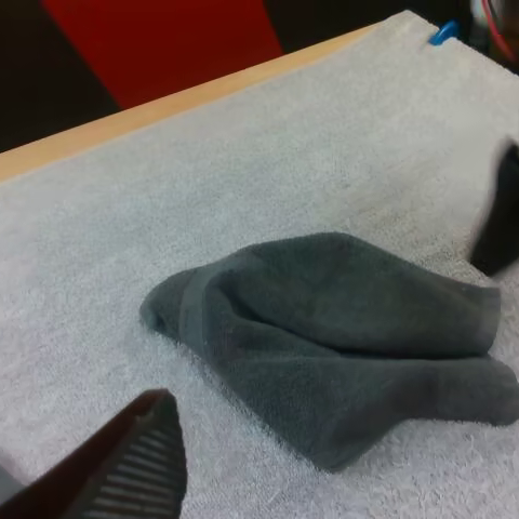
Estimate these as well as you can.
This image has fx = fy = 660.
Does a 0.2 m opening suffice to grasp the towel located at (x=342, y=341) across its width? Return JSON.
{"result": true}
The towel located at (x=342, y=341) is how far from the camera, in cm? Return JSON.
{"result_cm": 45.5}
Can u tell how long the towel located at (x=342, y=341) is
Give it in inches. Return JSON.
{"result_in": 8.5}
